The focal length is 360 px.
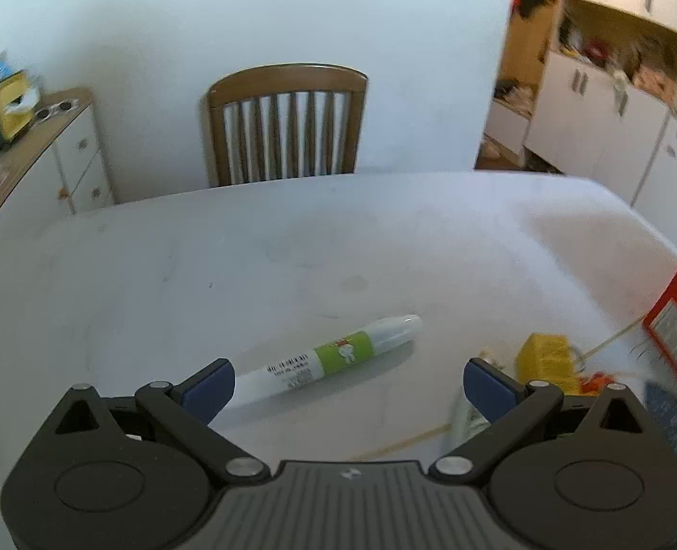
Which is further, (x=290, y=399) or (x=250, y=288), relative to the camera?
(x=250, y=288)

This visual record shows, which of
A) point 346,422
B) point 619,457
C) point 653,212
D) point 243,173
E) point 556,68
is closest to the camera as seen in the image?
point 619,457

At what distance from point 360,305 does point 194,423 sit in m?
0.198

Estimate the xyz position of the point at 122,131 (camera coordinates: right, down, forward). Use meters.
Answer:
(-0.601, -0.396, 0.798)

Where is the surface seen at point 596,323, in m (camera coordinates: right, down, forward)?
(0.238, 0.045, 0.266)

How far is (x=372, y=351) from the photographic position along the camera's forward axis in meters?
0.222

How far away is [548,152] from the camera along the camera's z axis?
2.119m

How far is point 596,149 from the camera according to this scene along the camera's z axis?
1.715 m

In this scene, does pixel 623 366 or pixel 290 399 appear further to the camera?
pixel 623 366

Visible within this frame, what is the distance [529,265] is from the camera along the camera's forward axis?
12.53 inches

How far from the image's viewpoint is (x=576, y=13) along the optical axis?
1.553m

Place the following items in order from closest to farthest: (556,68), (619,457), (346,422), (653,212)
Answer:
(619,457) < (346,422) < (653,212) < (556,68)

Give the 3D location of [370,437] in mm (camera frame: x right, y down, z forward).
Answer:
(18, 94, 190)

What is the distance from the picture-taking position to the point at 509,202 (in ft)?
1.344

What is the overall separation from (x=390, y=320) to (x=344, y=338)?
0.036 meters

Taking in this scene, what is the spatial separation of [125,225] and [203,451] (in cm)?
33.0

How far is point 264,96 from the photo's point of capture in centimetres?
84.6

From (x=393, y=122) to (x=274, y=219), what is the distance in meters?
0.894

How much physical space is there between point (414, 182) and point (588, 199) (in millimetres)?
312

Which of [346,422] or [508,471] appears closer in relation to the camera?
[508,471]

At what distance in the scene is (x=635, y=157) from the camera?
4.746ft

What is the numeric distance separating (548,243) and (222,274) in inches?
13.38

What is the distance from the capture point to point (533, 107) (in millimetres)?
2187
